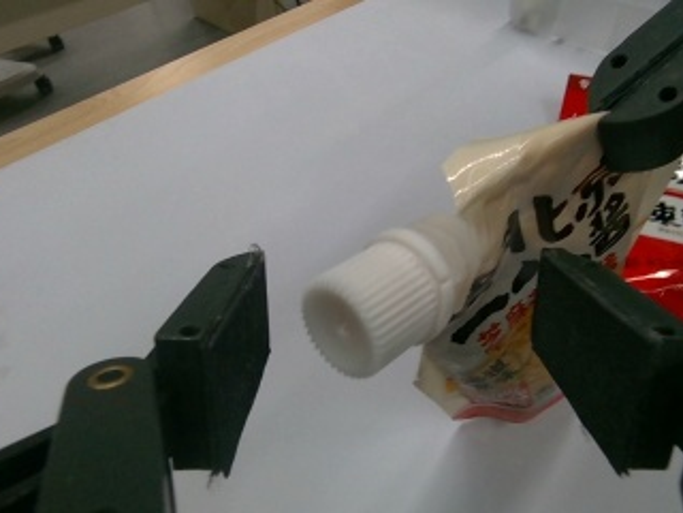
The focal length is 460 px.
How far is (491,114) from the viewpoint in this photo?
0.362m

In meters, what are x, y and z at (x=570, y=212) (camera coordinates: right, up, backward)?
(0.056, 0.011, -0.111)

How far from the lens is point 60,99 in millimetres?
1589

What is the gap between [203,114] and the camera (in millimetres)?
387

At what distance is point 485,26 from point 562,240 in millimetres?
422

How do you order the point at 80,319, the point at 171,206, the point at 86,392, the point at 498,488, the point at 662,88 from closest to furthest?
the point at 86,392 → the point at 662,88 → the point at 498,488 → the point at 80,319 → the point at 171,206

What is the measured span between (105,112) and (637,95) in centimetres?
45.2

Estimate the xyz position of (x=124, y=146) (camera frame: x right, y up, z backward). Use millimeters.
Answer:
(-169, 86, -365)

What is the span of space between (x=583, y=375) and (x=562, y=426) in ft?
0.478

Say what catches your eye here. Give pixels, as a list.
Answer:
- cream spouted pouch (543, 244)
- white screw cap (376, 315)

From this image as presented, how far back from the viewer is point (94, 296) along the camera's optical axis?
270 millimetres

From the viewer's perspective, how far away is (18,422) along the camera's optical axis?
22.3 centimetres

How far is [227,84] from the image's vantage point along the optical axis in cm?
41.7

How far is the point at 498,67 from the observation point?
1.340 feet

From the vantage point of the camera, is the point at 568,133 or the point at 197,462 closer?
the point at 197,462

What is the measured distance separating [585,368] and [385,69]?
38.8 cm

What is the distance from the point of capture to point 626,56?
10.1 centimetres

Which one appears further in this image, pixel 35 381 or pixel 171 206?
pixel 171 206
